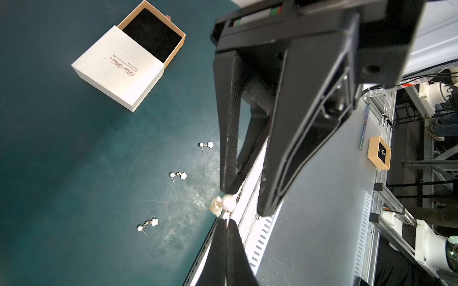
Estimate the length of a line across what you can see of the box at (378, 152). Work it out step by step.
Physical size ~ 11.4 cm
Opposite edges: (378, 168), (380, 136)
Size in pixels = sqrt((380 - 378)**2 + (168 - 136)**2) = 32 px
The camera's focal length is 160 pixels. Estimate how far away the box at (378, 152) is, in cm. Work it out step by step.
Distance = focal length * physical size / size in pixels = 160 * 11.4 / 32 = 57.0 cm
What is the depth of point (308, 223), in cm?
42.4
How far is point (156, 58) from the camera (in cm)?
29.5
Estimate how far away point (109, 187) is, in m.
0.254
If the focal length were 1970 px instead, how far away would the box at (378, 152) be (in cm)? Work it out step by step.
Distance = focal length * physical size / size in pixels = 1970 * 11.4 / 32 = 701.8 cm
